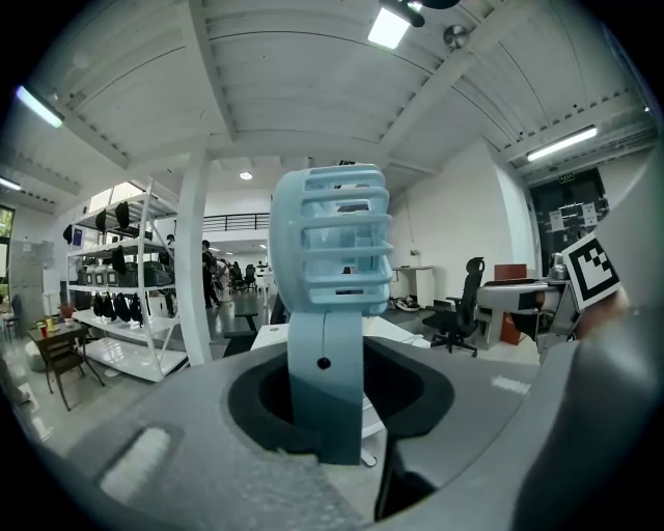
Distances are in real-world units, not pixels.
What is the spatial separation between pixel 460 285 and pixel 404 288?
3.699 feet

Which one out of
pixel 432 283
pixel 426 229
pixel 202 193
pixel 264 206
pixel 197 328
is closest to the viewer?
pixel 197 328

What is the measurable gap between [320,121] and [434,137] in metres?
1.60

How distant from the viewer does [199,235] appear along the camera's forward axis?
1446 millimetres

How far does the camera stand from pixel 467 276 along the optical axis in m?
1.22

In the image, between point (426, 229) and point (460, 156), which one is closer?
point (460, 156)

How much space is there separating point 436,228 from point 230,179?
7714mm

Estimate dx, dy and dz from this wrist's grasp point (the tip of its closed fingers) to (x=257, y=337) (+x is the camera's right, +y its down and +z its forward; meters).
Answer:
(-0.432, 0.375, 0.644)

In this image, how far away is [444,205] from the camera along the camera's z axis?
2.33 metres

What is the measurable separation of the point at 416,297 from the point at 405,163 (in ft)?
8.28

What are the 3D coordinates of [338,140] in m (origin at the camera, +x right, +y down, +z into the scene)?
(0.047, -1.593, 1.786)

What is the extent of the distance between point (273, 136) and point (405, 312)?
3240mm

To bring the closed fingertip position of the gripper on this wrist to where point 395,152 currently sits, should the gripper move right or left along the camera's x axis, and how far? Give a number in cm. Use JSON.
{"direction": "right", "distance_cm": 90.2}

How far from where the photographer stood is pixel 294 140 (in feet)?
5.38

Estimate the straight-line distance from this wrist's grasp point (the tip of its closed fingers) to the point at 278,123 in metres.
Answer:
2.30

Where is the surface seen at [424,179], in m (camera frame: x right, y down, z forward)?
(1.782, -1.592, 2.662)

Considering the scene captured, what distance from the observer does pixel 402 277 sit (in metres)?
3.06

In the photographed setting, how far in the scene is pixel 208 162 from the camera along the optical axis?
4.735 feet

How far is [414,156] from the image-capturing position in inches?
82.59

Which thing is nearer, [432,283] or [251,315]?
[251,315]

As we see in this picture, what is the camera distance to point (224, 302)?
384.2 cm

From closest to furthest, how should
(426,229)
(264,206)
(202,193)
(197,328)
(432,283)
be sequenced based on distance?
(197,328)
(202,193)
(432,283)
(426,229)
(264,206)

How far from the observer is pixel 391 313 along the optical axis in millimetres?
2486

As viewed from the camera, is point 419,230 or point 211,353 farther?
point 419,230

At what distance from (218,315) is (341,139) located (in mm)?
3851

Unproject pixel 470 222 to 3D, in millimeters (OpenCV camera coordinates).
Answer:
(2050, -567, 1899)

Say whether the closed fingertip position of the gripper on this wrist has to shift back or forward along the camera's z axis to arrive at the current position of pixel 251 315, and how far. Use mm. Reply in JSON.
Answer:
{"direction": "forward", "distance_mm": 1374}
